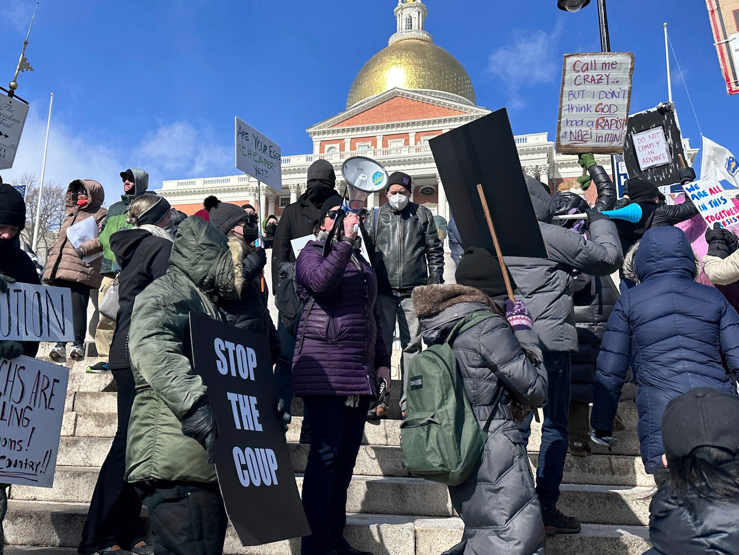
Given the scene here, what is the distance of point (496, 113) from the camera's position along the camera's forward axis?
13.7 feet

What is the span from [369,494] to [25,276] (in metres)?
2.43

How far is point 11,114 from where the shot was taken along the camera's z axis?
9.16 metres

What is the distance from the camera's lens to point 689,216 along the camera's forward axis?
685cm

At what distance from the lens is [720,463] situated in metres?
1.66

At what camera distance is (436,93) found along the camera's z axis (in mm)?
59808

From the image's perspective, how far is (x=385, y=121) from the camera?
58.9 m

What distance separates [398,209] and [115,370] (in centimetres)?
271

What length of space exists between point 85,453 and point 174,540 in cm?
259

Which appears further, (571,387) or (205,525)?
(571,387)

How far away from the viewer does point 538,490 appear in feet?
12.9

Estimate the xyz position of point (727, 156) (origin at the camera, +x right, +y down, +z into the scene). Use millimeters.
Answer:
(6175, -2115, 12545)

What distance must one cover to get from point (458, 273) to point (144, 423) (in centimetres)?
166

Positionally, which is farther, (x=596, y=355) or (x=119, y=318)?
(x=596, y=355)

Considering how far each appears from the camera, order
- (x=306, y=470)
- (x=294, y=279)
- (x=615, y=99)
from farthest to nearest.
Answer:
(x=615, y=99) → (x=294, y=279) → (x=306, y=470)

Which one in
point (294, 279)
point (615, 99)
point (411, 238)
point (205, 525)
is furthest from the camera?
point (615, 99)

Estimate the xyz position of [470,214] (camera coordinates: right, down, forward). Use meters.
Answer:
(0.63, -0.40, 4.41)

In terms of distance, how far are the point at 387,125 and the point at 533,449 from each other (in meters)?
53.8

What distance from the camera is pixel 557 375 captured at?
406cm

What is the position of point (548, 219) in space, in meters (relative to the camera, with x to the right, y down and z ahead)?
(1.17, -0.39, 4.68)

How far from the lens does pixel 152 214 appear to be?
448 centimetres

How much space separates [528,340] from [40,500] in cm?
333
